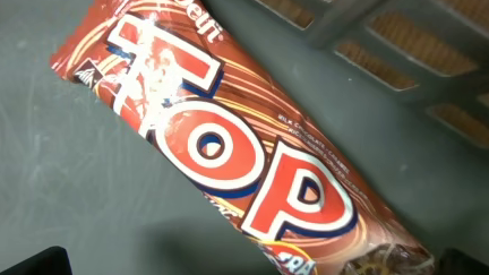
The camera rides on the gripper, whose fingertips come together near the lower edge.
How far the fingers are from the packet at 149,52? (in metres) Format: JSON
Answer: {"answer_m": 0.066}
